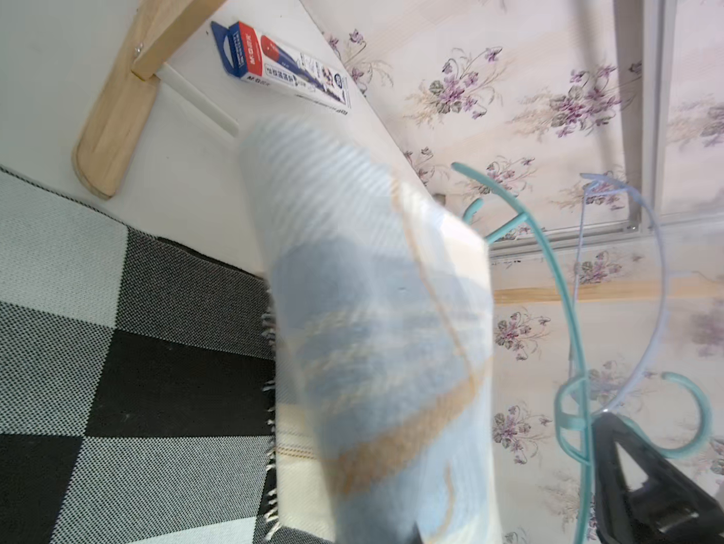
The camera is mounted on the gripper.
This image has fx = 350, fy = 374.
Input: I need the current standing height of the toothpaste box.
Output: Approx. 1.6 cm.
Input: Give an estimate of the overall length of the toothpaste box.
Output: Approx. 19.0 cm.
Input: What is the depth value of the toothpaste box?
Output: Approx. 36.1 cm.
